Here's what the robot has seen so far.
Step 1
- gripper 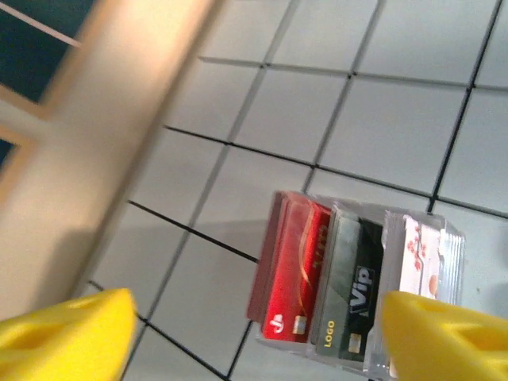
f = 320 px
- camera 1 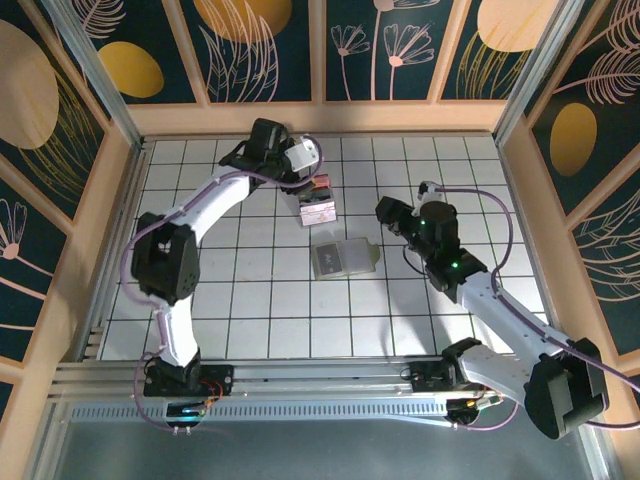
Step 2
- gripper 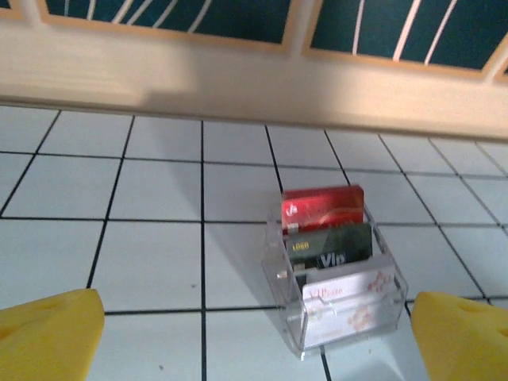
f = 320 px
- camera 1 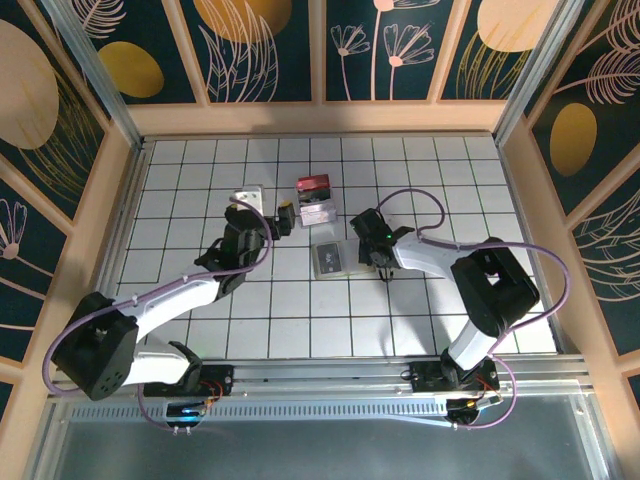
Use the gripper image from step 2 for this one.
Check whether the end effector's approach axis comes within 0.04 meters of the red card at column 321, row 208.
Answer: no
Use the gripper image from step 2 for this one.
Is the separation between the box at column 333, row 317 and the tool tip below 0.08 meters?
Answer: no
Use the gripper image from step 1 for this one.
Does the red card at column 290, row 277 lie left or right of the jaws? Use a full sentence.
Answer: The red card at column 290, row 277 is positioned to the gripper's right.
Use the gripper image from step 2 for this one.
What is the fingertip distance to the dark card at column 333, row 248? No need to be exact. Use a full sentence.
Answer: The straight-line distance between the gripper tips and the dark card at column 333, row 248 is 0.20 meters.
